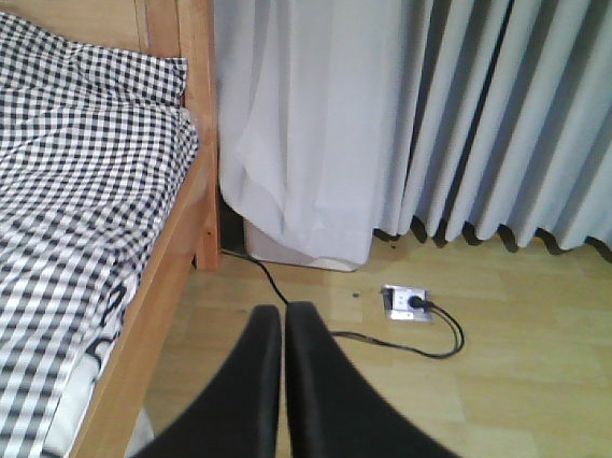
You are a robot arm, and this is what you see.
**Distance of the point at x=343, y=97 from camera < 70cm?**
Nope

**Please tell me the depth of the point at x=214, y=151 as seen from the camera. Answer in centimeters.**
127cm

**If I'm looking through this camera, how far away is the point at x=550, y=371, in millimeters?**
1309mm

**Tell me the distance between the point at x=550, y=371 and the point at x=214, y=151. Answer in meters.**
0.95m

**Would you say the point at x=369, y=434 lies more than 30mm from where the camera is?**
Yep

